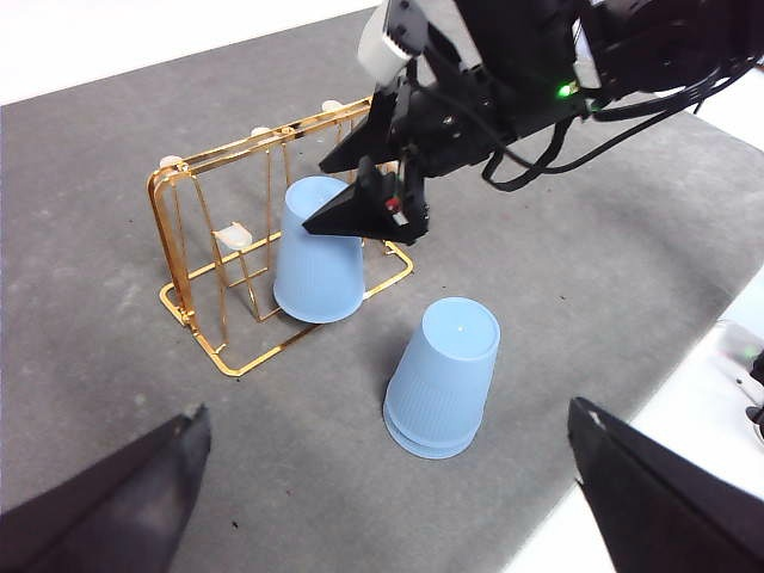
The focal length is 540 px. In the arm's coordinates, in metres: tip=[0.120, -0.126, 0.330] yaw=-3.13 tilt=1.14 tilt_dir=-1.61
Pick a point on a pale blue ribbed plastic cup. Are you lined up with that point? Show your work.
Pale blue ribbed plastic cup: at (319, 250)
Where the gripper would land, going straight down: below the image
Offset right in the image ≈ -0.039 m
Offset up in the image ≈ 0.254 m
Image right, in the arm's axes = (cos(yaw), sin(yaw)) = (cos(-3.13), sin(-3.13)) = (-1.000, -0.012)
Image up, in the arm's axes = (-sin(yaw), cos(yaw)) = (0.012, -1.000)
Move = offset right * image right + offset up * image up = -0.039 * (-1.000, -0.012) + 0.254 * (0.012, -1.000) = (0.042, -0.254) m
Goal = tip + move = (0.120, -0.126) + (0.042, -0.254) = (0.162, -0.380) m
Length of the move = sqrt(0.042^2 + (-0.254)^2) = 0.257 m
Lined up (within 0.02 m)? 0.257 >= 0.02, so no
